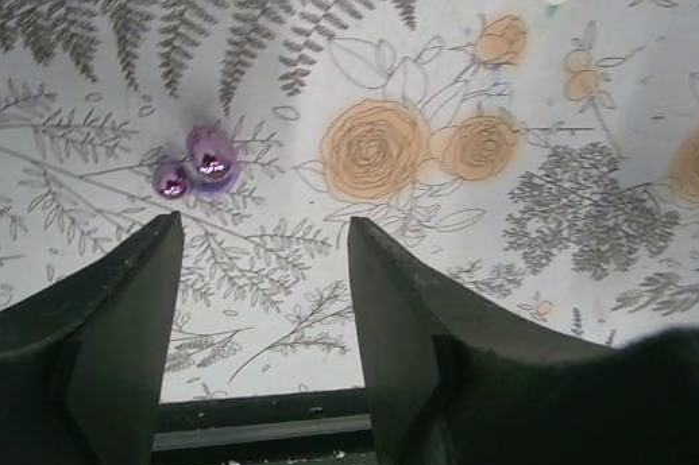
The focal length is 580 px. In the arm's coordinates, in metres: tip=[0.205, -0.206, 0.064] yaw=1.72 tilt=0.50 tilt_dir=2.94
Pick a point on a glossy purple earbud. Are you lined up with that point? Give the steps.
Glossy purple earbud: pixel (207, 143)
Spot straight below the gripper: (236, 151)
Error right in the picture ≈ -0.010 m
Error up in the picture ≈ 0.003 m
Picture right, in the arm's axes = (cos(yaw), sin(yaw)) = (cos(1.72), sin(1.72)) = (-0.149, 0.989)
Picture up, in the arm's axes = (-sin(yaw), cos(yaw)) = (-0.989, -0.149)
Move = error right × picture right + error up × picture up = -0.010 × (-0.149, 0.989) + 0.003 × (-0.989, -0.149) = (-0.001, -0.010) m
Goal = tip + move = (0.205, -0.206) + (-0.001, -0.010) = (0.204, -0.216) m
Length of the move = √((-0.001)² + (-0.010)²) = 0.010 m
Lined up (within 0.02 m)? 0.010 < 0.02, so yes
